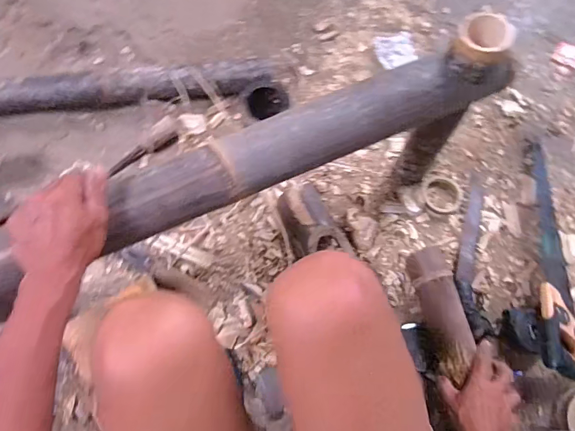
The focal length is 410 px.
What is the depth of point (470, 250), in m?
0.76
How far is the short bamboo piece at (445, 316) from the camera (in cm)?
70.2
